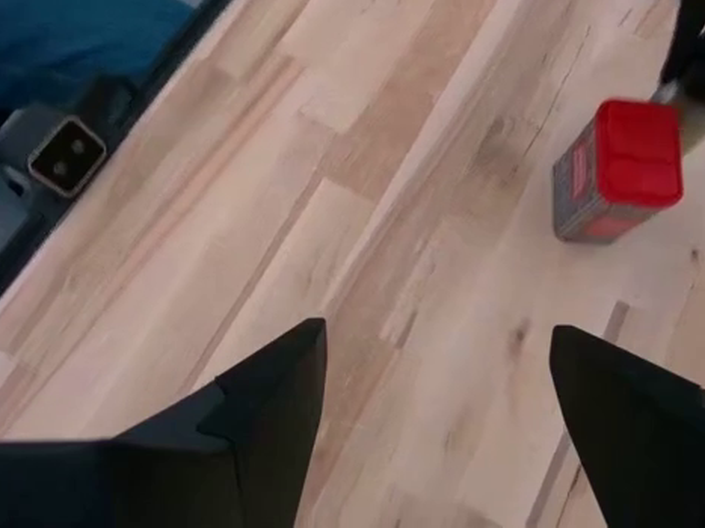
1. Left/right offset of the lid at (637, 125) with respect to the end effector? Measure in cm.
right by 12.8
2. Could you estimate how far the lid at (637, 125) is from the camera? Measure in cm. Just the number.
28.0
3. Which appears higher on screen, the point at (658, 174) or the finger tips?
the point at (658, 174)
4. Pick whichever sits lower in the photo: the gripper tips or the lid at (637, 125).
the gripper tips
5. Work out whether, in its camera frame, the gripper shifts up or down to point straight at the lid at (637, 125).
up
